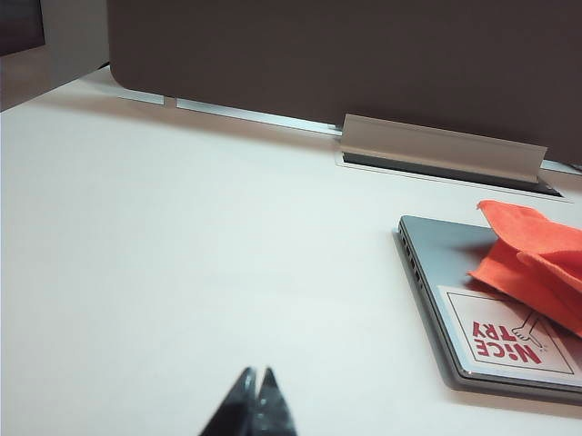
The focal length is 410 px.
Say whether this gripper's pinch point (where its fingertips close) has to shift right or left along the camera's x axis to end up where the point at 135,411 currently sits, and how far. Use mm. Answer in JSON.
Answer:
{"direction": "left", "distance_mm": 88}

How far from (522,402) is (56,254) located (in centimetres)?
39.1

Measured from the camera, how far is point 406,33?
26.92 inches

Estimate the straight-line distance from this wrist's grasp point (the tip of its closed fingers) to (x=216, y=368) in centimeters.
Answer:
20.6

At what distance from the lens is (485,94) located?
28.91 inches

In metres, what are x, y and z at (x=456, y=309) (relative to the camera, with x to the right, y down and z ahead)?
(0.134, 0.077, 0.354)

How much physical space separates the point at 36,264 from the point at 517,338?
40.1 cm

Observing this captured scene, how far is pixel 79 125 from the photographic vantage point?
0.624 meters

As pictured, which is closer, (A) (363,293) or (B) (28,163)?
(A) (363,293)

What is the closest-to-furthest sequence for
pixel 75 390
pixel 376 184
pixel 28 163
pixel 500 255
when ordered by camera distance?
pixel 75 390
pixel 500 255
pixel 28 163
pixel 376 184

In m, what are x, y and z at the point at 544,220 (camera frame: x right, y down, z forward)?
(0.267, 0.001, 0.452)

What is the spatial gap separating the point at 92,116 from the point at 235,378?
55.5 centimetres

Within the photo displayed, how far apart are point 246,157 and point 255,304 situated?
330 millimetres

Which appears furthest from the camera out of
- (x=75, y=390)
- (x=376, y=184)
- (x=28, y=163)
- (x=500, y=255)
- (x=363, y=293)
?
(x=376, y=184)

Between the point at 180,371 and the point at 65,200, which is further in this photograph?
the point at 65,200

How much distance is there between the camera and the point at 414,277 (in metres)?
0.418

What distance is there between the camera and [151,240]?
40.3 cm

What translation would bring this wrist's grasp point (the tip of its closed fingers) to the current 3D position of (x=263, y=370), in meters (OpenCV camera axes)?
(-0.016, 0.068, 0.194)

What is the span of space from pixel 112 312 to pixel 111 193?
0.198 metres

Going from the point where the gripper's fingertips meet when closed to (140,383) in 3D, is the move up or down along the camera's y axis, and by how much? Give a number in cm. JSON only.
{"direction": "down", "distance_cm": 6.8}

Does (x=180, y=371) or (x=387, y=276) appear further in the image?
(x=387, y=276)

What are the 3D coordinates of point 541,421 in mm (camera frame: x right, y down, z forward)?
(169, 141, 287)

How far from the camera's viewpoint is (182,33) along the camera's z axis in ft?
2.279

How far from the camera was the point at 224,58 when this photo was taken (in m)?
0.715

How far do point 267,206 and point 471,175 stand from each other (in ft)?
1.373

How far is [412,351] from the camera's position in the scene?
328 millimetres

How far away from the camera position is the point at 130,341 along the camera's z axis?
0.960ft
